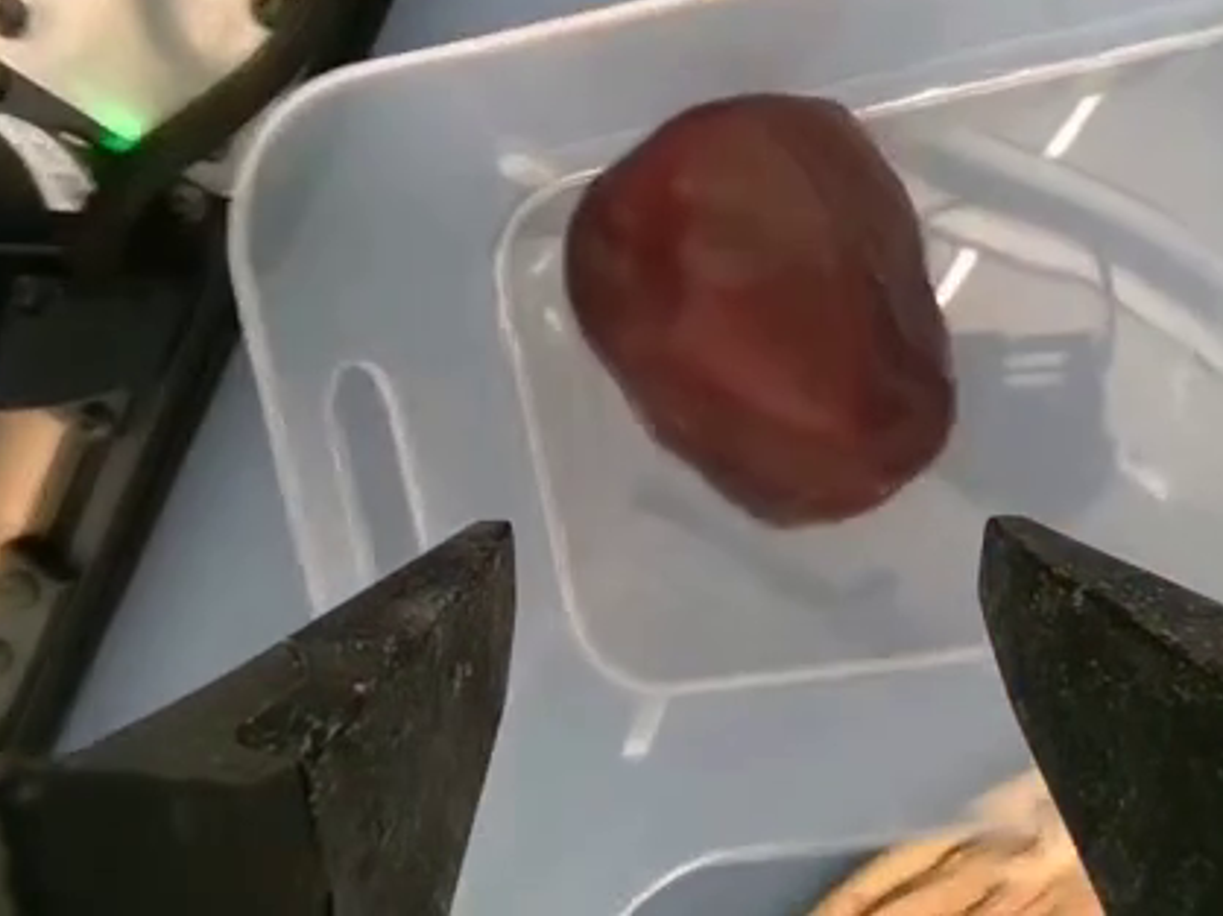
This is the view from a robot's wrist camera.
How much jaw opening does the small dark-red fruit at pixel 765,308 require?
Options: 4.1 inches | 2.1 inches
2.1 inches
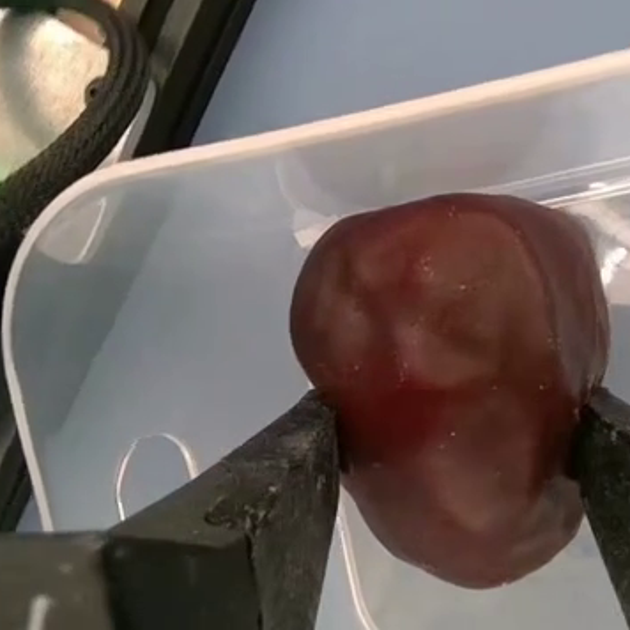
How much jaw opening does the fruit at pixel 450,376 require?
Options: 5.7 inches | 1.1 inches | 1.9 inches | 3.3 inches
1.9 inches
